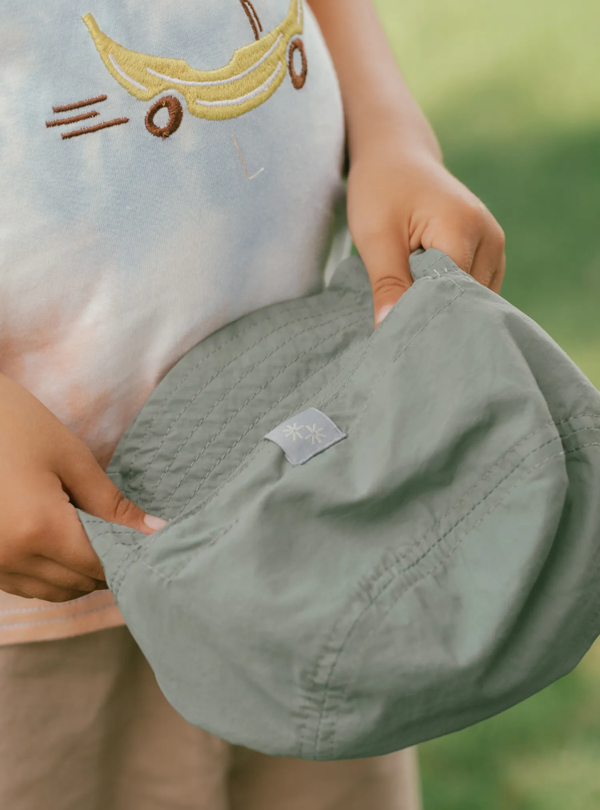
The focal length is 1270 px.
Taking depth into account, what's the distance between pixel <57, 116> and the white woven tag at <305, 435>? Use inches.
Roughly 7.5in.
Estimate the distance between the camera and pixel <75, 189>. Use inches.
Roughly 23.6in.
distance camera pixel <96, 48>
Use inches.
Roughly 23.7in.
